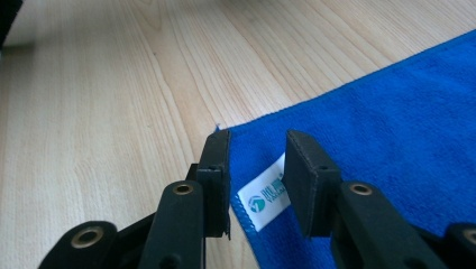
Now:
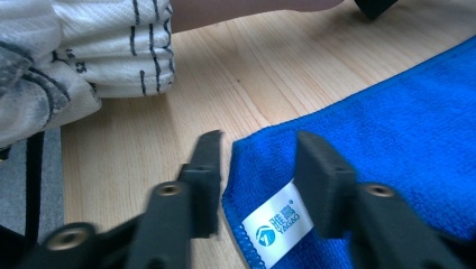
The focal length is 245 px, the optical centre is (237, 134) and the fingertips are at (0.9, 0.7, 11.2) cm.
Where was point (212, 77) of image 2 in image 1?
[133, 49]
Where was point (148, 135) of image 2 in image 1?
[70, 94]
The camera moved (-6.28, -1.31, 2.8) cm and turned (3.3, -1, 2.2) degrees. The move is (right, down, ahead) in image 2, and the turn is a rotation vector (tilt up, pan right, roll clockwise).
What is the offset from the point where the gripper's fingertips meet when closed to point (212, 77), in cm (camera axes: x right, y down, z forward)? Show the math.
Match in image 1: (133, 49)
Lens distortion: small
Without the rotation = (133, 49) rotated by (-3.3, 1, -2.2) degrees = (137, 69)
Disparity in x = 137 - 212 = -75 px
Pixels from centre = 137 - 237 = -100 px
Depth = (focal length · move right - pixels from centre · move ahead) / disparity = (245 · (-6.28) - (-100) · 2.8) / (-75) = (-1538.6 - (-280)) / (-75) = -1258.6 / (-75) = 16.8 cm
Right of the camera = (x - centre x) · depth / focal length = (212 - 237) · 16.8 / 245 = -1.7 cm
Down from the camera = (y - centre y) · depth / focal length = (77 - 134) · 16.8 / 245 = -3.9 cm
From the fingertips = (right, down, depth) - fingertips = (-1.7, -3.9, 16.8) - (0.9, 0.7, 11.2) = (-2.6, -4.6, 5.6) cm
Between the fingers? no
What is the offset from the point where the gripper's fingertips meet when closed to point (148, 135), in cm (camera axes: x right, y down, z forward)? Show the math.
Match in image 1: (70, 94)
Lens distortion: small
Without the rotation = (70, 94) rotated by (-3.3, 1, -2.2) degrees = (76, 115)
Disparity in x = 76 - 148 = -72 px
Pixels from centre = 76 - 237 = -161 px
Depth = (focal length · move right - pixels from centre · move ahead) / disparity = (245 · (-6.28) - (-161) · 2.8) / (-72) = (-1538.6 - (-450.8)) / (-72) = -1087.8 / (-72) = 15.1 cm
Right of the camera = (x - centre x) · depth / focal length = (148 - 237) · 15.1 / 245 = -5.5 cm
Down from the camera = (y - centre y) · depth / focal length = (135 - 134) · 15.1 / 245 = 0.1 cm
From the fingertips = (right, down, depth) - fingertips = (-5.5, 0.1, 15.1) - (0.9, 0.7, 11.2) = (-6.4, -0.6, 3.9) cm
Between the fingers? no
